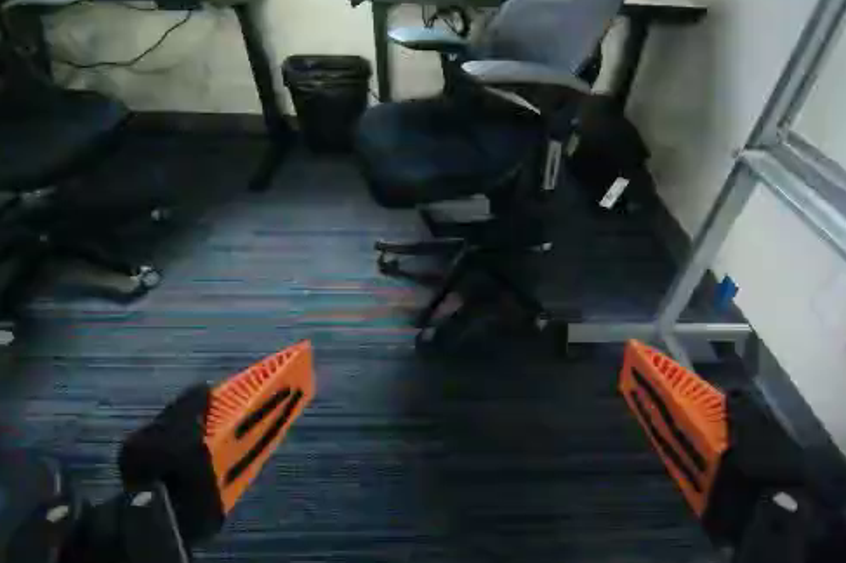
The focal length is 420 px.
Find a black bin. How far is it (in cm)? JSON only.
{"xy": [329, 99], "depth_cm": 186.2}
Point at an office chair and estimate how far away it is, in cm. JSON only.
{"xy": [497, 146], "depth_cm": 102.1}
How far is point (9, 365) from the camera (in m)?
1.100
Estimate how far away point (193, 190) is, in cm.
175.5
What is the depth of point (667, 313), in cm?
111.3
